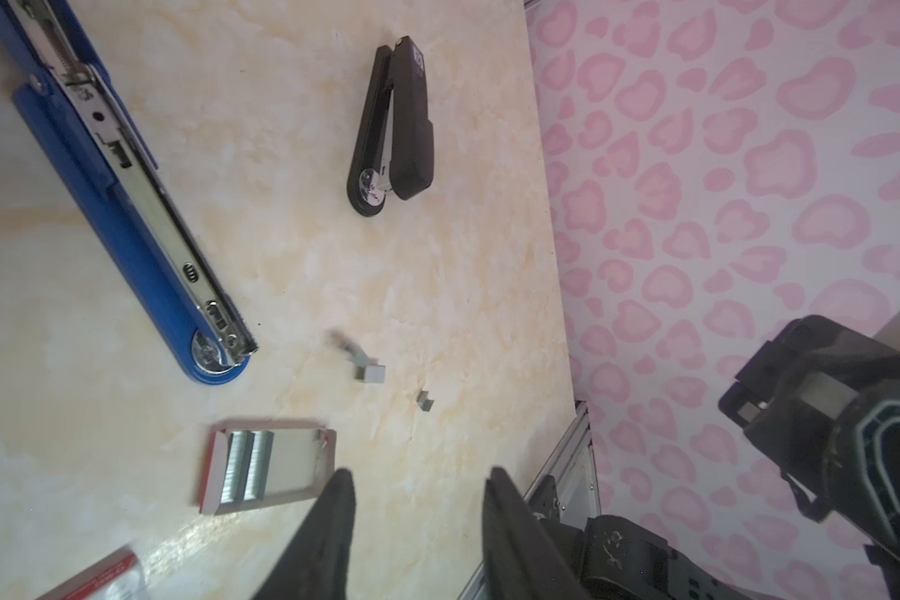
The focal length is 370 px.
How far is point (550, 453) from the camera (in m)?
0.577
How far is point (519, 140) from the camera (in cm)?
58.5
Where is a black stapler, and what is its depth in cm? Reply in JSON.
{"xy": [397, 127], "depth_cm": 29.4}
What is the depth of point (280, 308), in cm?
24.5
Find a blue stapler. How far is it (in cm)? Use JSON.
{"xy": [128, 184], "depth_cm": 16.4}
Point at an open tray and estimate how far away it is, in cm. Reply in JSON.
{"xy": [268, 466], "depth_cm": 22.6}
